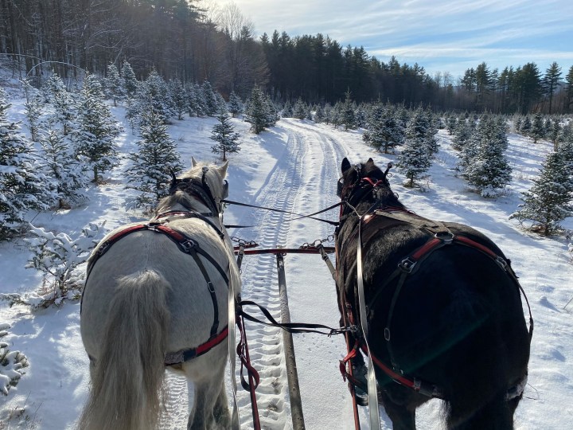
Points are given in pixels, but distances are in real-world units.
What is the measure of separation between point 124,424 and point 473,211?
36.9 feet

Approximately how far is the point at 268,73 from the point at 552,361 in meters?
64.9

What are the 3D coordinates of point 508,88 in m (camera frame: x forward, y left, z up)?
(65.94, -45.25, 25.66)

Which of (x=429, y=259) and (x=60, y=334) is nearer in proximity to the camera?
(x=429, y=259)

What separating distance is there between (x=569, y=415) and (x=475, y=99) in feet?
281

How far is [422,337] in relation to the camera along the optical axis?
1.70 m

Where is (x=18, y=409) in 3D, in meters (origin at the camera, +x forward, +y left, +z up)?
(2.81, 2.32, -1.69)

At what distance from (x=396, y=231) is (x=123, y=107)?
28.8 meters

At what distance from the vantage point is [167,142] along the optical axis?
28.1ft

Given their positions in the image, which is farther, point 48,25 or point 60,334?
point 48,25

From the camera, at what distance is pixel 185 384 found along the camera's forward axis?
132 inches

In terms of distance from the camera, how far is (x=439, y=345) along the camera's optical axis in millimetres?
1634

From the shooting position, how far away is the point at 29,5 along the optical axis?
100ft

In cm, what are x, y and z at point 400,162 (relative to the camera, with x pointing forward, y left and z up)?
(1377, -485, 225)

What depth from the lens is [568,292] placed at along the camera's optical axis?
5.46 m

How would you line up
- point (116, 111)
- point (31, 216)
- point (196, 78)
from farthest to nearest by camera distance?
1. point (196, 78)
2. point (116, 111)
3. point (31, 216)

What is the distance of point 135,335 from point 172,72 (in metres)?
55.6

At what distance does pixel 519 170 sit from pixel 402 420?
2014 cm

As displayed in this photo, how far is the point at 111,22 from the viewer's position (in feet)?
125

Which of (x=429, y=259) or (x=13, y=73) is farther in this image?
(x=13, y=73)

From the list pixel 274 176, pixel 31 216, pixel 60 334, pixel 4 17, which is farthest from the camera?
pixel 4 17

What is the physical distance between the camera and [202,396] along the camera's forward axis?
7.70 ft

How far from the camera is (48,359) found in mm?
3459
